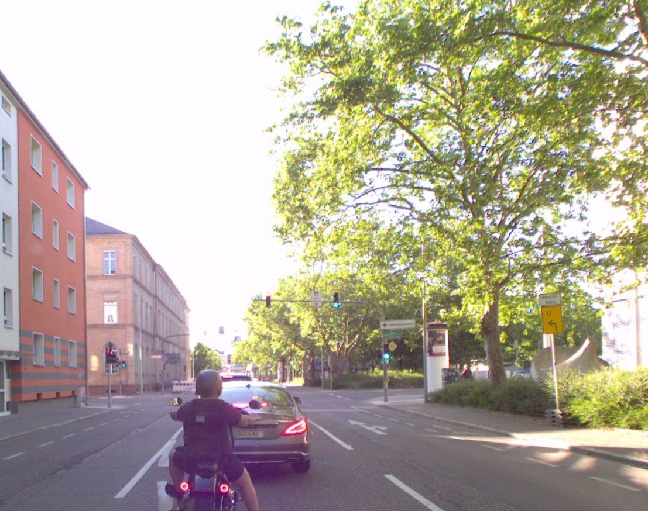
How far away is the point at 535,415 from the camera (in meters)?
17.7

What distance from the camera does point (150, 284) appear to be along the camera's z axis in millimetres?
57088

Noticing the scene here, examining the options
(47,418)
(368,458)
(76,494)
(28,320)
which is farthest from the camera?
(28,320)

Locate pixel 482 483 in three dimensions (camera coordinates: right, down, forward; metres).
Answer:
(2.16, 3.14, 7.90)

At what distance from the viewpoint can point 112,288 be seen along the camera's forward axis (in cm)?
4674

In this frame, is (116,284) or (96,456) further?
(116,284)

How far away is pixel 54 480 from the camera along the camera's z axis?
25.2 ft

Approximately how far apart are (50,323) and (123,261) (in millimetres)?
24094

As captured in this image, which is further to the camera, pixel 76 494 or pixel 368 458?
pixel 368 458

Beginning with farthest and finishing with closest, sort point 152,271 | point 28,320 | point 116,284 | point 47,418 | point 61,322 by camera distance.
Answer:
point 152,271 > point 116,284 > point 61,322 > point 28,320 > point 47,418

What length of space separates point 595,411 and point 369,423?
6.13 metres

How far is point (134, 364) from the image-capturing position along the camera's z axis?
4602 cm

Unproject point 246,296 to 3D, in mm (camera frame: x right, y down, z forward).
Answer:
(-10672, 5468, 75166)

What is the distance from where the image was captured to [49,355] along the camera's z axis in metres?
23.5

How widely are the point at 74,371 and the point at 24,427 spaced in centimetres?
1147

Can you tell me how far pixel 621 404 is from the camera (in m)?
14.0

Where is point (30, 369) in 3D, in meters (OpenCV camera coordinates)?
(-11.98, 4.41, 21.14)

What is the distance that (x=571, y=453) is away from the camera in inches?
441

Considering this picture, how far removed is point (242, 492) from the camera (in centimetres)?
460

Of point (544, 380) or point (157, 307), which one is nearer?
point (544, 380)

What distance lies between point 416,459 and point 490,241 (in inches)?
406

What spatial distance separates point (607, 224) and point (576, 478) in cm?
1262

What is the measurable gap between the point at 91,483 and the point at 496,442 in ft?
29.8
